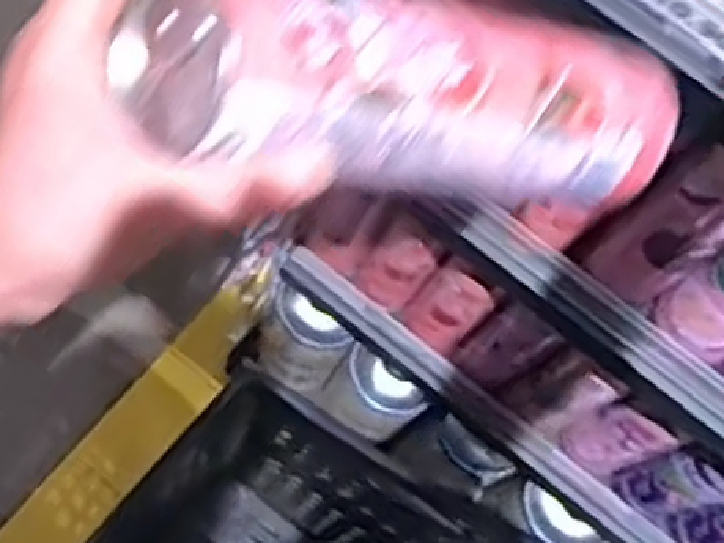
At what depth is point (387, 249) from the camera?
1062 mm

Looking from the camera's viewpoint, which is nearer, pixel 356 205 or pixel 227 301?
pixel 356 205

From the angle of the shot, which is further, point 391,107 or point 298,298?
point 298,298

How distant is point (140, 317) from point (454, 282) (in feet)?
2.437

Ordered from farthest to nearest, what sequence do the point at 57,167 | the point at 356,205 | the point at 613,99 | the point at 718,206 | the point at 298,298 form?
the point at 298,298, the point at 356,205, the point at 718,206, the point at 613,99, the point at 57,167

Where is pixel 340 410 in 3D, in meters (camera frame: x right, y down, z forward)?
(-0.029, 0.171, 1.361)

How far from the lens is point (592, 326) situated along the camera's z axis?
0.855m

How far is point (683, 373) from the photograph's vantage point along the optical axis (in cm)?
83.6

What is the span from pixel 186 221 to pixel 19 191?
52mm

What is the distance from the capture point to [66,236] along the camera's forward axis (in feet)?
1.045

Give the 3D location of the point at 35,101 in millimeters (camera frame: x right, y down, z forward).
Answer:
(-96, -50, 311)

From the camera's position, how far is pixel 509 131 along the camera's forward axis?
386 mm

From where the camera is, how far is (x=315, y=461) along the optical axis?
4.090 feet

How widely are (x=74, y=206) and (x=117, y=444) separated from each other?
133.6 centimetres

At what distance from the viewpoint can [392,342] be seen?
1163 mm

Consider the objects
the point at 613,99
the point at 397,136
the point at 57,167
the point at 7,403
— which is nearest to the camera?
the point at 57,167

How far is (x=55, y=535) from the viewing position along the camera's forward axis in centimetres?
155.0

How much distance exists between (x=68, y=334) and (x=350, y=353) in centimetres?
52.7

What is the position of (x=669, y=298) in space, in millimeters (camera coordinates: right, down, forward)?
(215, 19, 814)

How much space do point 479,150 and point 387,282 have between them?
73.1 centimetres

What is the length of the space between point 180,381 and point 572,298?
0.888 m

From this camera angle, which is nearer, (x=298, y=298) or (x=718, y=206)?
(x=718, y=206)

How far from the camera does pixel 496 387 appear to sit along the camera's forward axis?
115.8cm
